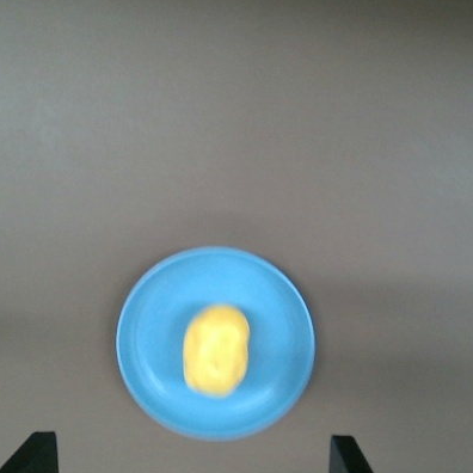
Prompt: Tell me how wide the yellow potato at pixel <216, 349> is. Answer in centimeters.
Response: I'd estimate 6.2 cm.

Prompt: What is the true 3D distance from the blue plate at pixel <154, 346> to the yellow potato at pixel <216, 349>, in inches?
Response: Just about 3.2 in.

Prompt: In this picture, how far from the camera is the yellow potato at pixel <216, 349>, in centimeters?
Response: It's 43.2 cm away.

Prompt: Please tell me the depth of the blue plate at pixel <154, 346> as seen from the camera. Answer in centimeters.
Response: That's 47.9 cm.

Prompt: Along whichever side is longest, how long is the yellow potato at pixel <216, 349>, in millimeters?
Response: Maybe 88 mm.

